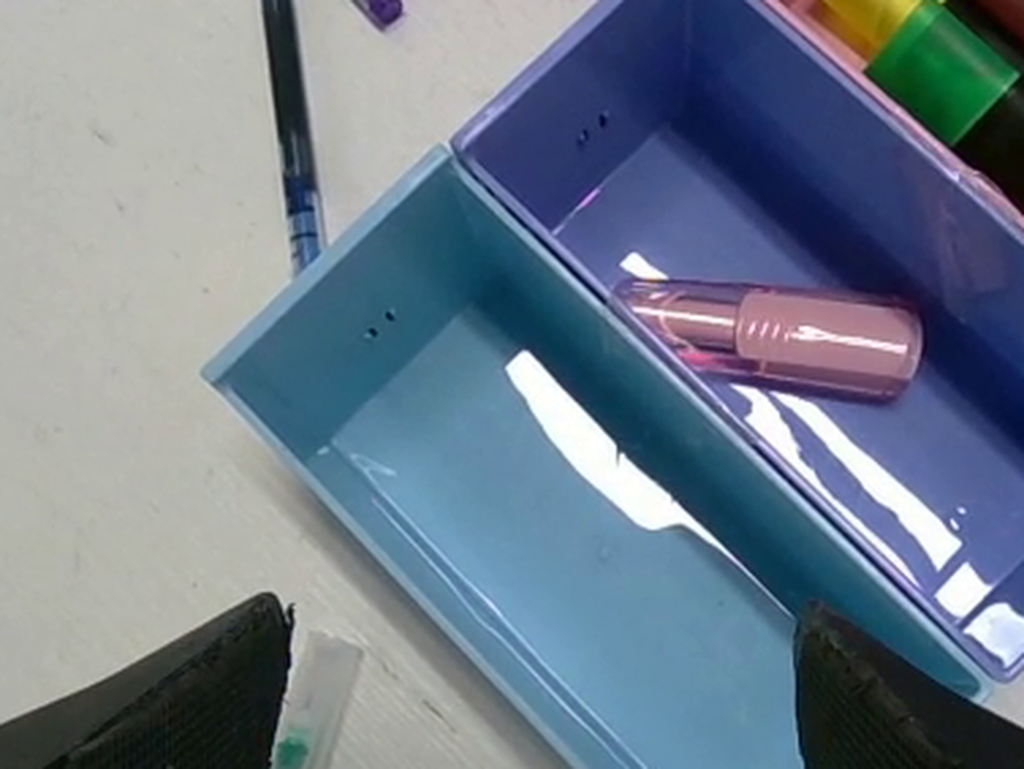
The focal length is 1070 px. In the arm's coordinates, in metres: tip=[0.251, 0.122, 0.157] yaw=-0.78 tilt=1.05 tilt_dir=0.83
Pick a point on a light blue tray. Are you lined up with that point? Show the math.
Light blue tray: pixel (577, 517)
Spot straight below the gripper: (592, 650)
Error right in the image ≈ -0.005 m
Error up in the image ≈ 0.036 m
Image right, in the arm's axes = (cos(yaw), sin(yaw)) = (cos(-0.78), sin(-0.78)) = (0.711, -0.703)
Image up, in the arm's axes = (-sin(yaw), cos(yaw)) = (0.703, 0.711)
Move = error right * image right + error up * image up = -0.005 * (0.711, -0.703) + 0.036 * (0.703, 0.711) = (0.022, 0.029) m
Target = tip + move = (0.251, 0.122) + (0.022, 0.029) = (0.273, 0.151) m
Length of the move = sqrt(0.022^2 + 0.029^2) = 0.036 m
Lined up (within 0.02 m)? 0.036 >= 0.02, so no
